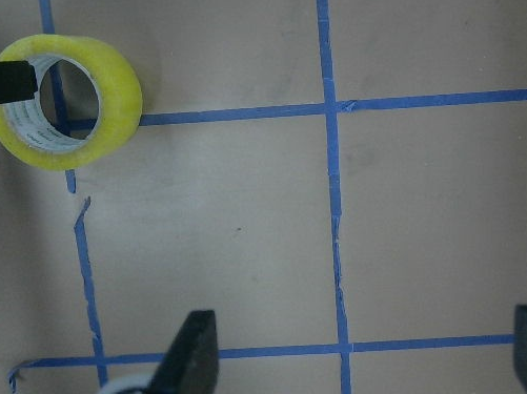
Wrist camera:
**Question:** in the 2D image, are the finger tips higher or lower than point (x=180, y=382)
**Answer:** higher

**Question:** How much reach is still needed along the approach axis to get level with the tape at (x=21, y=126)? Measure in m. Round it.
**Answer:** around 0.25 m

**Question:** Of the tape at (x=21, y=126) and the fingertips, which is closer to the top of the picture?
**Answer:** the tape at (x=21, y=126)

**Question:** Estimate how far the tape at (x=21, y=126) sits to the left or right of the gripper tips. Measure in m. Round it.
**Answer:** left: 0.27 m

